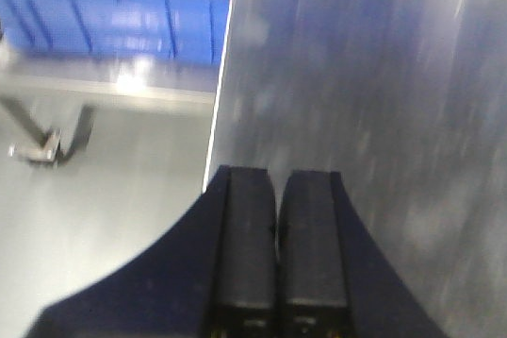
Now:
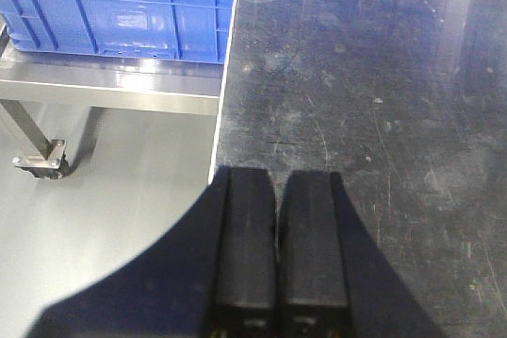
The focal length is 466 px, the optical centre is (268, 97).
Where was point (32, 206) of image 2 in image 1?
[28, 195]
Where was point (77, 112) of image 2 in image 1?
[71, 104]
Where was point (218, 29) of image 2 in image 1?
[212, 28]
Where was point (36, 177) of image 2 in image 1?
[32, 165]
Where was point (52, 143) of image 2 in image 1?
[47, 134]
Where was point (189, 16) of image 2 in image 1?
[184, 15]
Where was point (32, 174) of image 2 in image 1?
[28, 162]
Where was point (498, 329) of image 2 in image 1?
out of view
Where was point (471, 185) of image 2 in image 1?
[450, 222]
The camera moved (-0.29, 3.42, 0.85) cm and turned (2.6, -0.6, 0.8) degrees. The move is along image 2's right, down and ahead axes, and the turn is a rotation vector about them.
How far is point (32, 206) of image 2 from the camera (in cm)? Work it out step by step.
In image 1: (28, 195)
Lens distortion: small
Corrected for the turn = (28, 195) rotated by (-2.6, 0.6, -0.8) degrees = (33, 220)
Shift in y = 220 - 206 = 14 px
Pixels from centre = 220 - 97 = 123 px
Depth = (focal length × move down - pixels from centre × move ahead) / shift = (466 × 3.42 - 123 × 0.85) / 14 = (1593.72 - 104.55) / 14 = 1489.17 / 14 = 106.4 cm
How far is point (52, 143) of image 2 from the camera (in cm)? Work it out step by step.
In image 1: (47, 134)
Lens distortion: small
Corrected for the turn = (47, 134) rotated by (-2.6, 0.6, -0.8) degrees = (53, 158)
Shift in y = 158 - 143 = 15 px
Pixels from centre = 158 - 97 = 61 px
Depth = (focal length × move down - pixels from centre × move ahead) / shift = (466 × 3.42 - 61 × 0.85) / 15 = (1593.72 - 51.85) / 15 = 1541.87 / 15 = 102.8 cm
